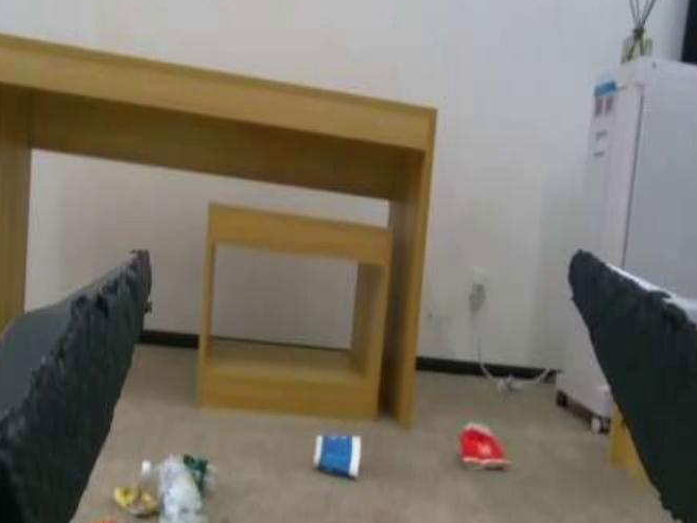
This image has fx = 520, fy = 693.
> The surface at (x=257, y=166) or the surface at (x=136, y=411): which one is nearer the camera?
the surface at (x=136, y=411)
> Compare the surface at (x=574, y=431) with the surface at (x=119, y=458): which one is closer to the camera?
the surface at (x=119, y=458)
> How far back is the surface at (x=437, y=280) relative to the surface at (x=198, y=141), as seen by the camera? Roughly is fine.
~0.5 meters
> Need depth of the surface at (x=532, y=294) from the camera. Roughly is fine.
~2.4 meters
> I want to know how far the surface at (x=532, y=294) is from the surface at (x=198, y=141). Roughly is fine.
~1.6 meters
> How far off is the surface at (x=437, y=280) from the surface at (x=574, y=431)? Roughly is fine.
~0.7 meters
